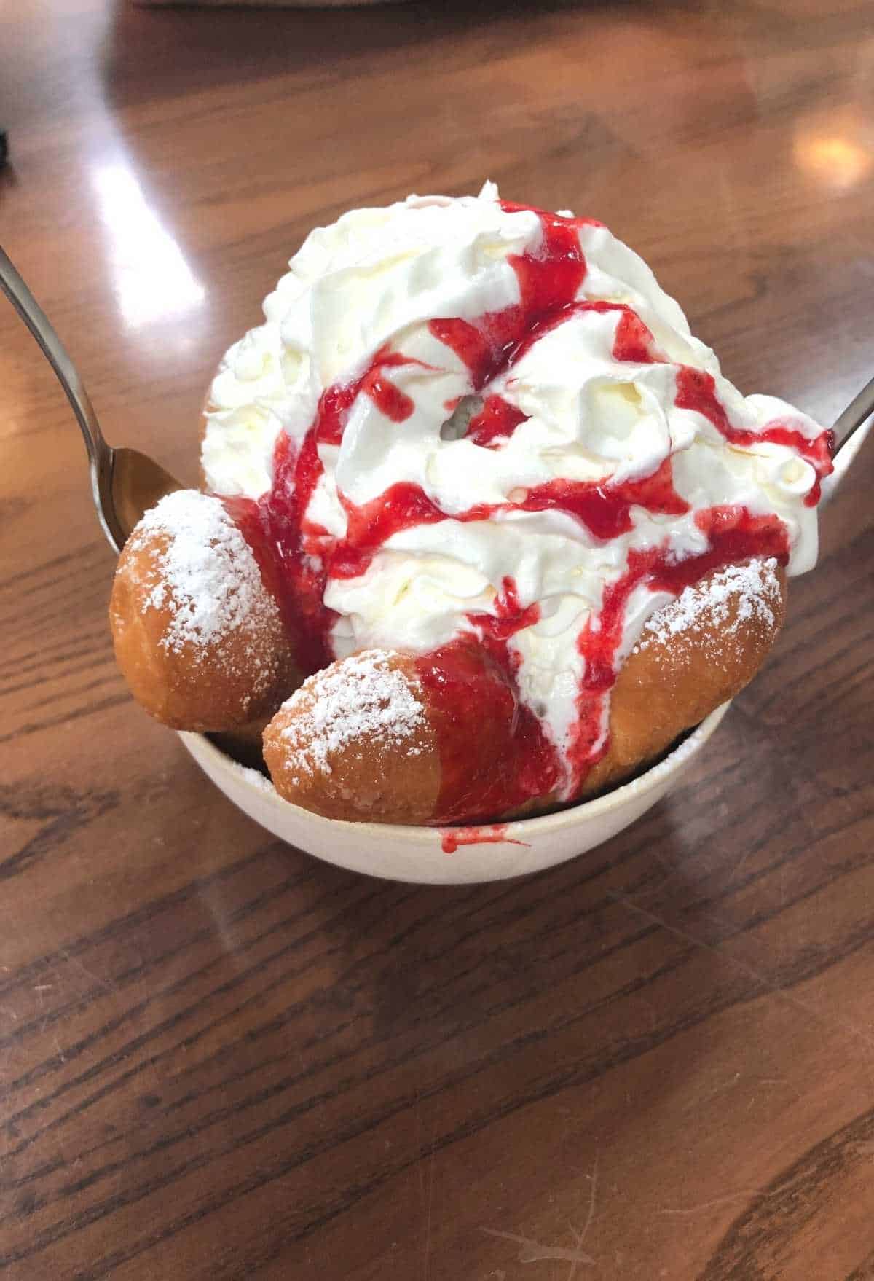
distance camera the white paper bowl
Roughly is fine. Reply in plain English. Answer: I'd estimate 14 in.
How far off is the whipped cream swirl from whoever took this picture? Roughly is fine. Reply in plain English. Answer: About 15 in.
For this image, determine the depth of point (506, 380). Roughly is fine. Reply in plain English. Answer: 15 in, roughly.
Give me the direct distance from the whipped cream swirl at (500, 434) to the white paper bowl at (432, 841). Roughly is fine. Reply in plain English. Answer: Approximately 4 in.
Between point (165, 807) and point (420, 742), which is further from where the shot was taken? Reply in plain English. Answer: Point (165, 807).
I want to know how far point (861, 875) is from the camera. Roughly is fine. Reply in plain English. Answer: About 17 in from the camera.
